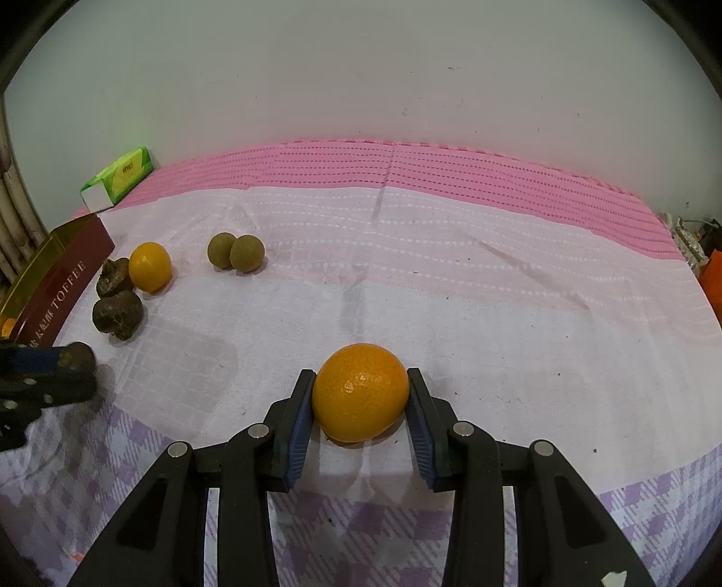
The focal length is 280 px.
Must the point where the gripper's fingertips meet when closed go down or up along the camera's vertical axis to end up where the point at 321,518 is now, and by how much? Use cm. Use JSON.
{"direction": "down", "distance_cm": 4.8}

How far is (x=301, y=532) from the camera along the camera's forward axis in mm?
82

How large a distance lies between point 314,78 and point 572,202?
36.9cm

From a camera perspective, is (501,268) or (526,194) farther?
(526,194)

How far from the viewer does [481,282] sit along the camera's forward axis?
0.164 meters

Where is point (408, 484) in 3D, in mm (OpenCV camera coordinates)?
(20, 72, 95)

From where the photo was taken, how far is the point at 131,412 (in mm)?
111

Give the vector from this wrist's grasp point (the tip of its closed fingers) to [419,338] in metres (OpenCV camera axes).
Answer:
(0.030, -0.020, 0.011)

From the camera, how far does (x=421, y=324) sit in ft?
0.478

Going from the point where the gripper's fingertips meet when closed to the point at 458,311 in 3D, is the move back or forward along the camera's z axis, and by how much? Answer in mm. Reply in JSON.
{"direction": "forward", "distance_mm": 21}

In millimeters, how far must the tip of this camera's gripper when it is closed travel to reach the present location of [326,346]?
26

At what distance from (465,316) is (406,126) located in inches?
11.80

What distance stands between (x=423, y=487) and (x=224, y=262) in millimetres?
179

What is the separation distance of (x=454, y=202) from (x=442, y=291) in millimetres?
116

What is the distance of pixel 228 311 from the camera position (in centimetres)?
15.7

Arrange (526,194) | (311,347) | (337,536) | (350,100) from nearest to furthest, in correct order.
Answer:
1. (337,536)
2. (311,347)
3. (526,194)
4. (350,100)

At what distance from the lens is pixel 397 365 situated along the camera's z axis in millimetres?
104

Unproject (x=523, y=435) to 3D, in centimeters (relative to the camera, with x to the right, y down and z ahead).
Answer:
(7.6, 6.0, 10.3)

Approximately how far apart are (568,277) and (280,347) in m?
0.205

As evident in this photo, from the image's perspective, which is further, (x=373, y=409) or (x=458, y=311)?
(x=458, y=311)

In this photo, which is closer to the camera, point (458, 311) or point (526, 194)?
point (458, 311)

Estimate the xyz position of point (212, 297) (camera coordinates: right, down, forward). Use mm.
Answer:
(-96, -6, 165)

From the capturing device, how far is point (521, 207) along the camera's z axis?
0.765 feet

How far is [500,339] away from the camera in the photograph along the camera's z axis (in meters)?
0.137

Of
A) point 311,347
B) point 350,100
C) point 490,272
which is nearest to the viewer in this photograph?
point 311,347

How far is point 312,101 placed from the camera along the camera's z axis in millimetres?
303

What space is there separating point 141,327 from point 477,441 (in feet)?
0.668
